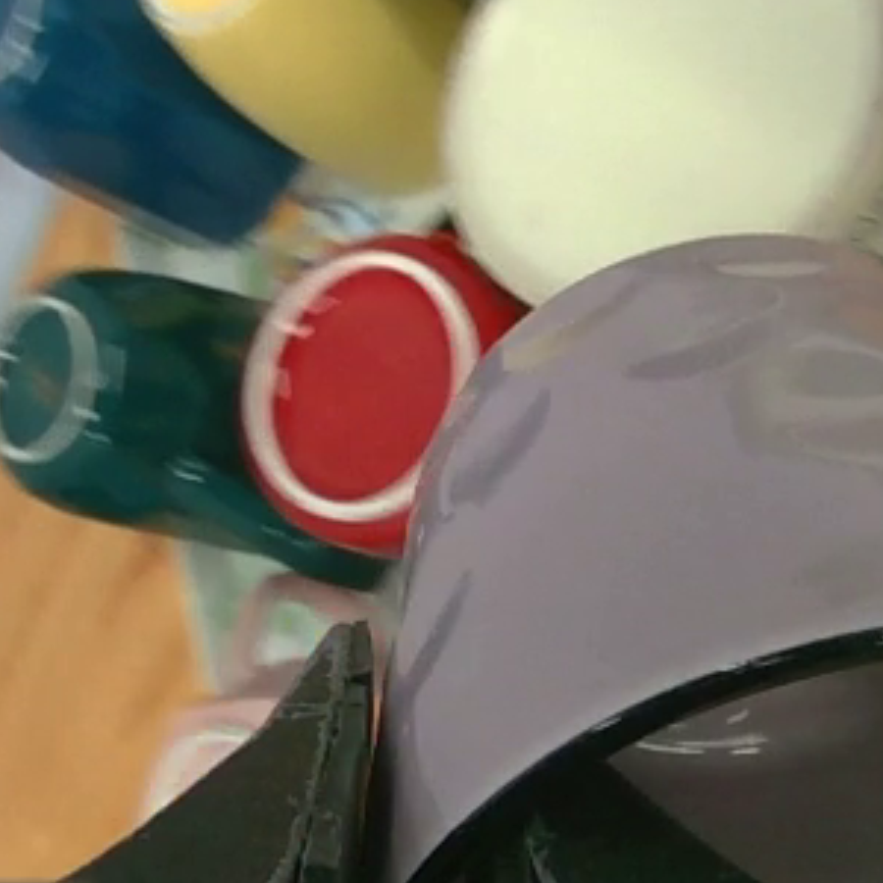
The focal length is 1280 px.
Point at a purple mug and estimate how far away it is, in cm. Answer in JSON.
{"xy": [810, 578], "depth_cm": 8.8}
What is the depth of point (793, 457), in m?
0.100
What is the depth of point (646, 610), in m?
0.093
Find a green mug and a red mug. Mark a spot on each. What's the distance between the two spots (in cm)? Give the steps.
Green mug: pixel (119, 348), depth ≈ 34.4 cm
Red mug: pixel (378, 334), depth ≈ 32.3 cm
Gap across the image ≈ 7.1 cm
Depth gap = 34.4 - 32.3 = 2.1 cm
Total distance = √(gap across the image² + depth gap²) = √(7.1² + 2.1²) = 7.4 cm
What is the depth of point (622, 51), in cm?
26.8
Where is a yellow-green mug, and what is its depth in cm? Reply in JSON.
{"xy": [310, 10], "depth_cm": 35.0}
